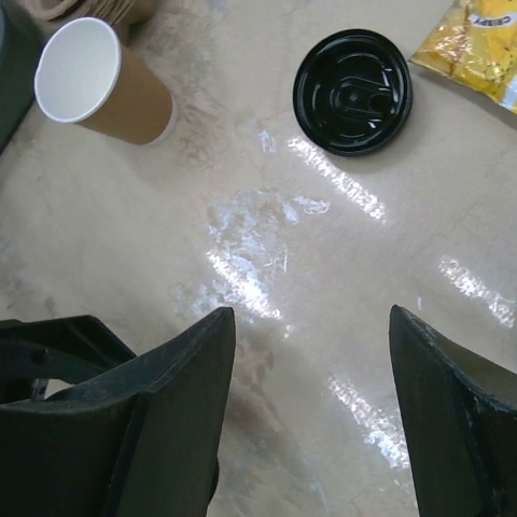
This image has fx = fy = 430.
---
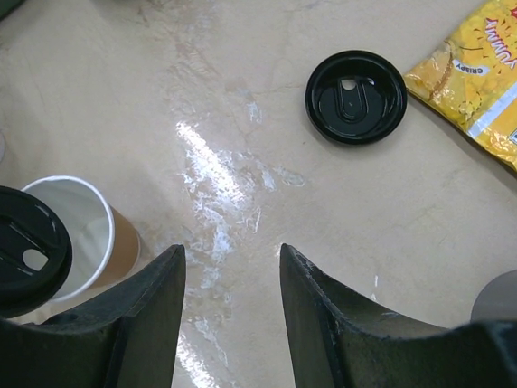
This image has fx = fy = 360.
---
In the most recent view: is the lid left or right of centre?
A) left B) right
B
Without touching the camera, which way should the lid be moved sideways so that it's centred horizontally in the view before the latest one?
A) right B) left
B
